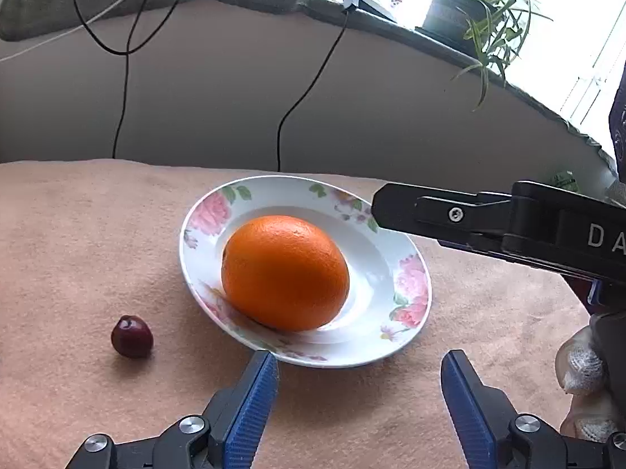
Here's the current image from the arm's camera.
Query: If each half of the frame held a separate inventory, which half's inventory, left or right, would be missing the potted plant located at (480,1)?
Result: Left.
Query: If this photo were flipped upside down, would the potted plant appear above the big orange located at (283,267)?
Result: No.
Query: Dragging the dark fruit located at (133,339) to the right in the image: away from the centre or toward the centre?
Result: Toward the centre.
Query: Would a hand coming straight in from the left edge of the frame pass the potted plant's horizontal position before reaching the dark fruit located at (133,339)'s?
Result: No.
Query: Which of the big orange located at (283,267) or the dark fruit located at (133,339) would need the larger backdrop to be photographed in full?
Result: The big orange.
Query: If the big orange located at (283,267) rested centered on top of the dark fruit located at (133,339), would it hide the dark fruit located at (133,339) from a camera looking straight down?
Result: Yes.
